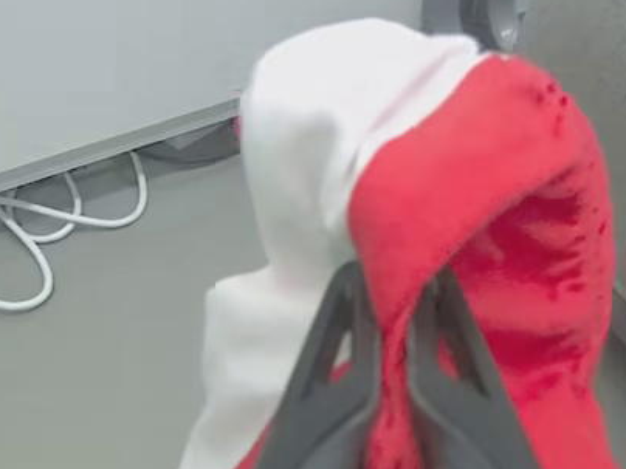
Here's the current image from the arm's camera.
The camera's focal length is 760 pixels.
Prompt: Need depth of the point at [429, 184] from the camera. Answer in inches. Roughly is fine. Just the number.
Response: 4

Prompt: The point at [426, 350] or the point at [228, 249]: which one is nearer the camera?
Response: point at [426, 350]

Prompt: When you look at this photo, can you tell me which of the two, the point at [428, 301] or the point at [147, 301], is positioned farther away from the camera that took it?
Response: point at [147, 301]

Prompt: What's the camera's distance to the point at [216, 214]? Answer in inches. Roughly is fine. Just the number.
Response: 30

Prompt: what is distance of the point at [341, 138] to the camera
Answer in inches. Roughly is fine. Just the number.
Response: 4

Prompt: Not the pixel distance, the real one: how far is the point at [147, 301] from the point at [216, 214]? Answer in inches. Roughly is fine. Just the number.
Response: 5

Prompt: Taking depth into account, what's the distance between the point at [428, 301] and the point at [228, 249]? Answer in inches. Roughly is fine. Just the number.
Response: 25

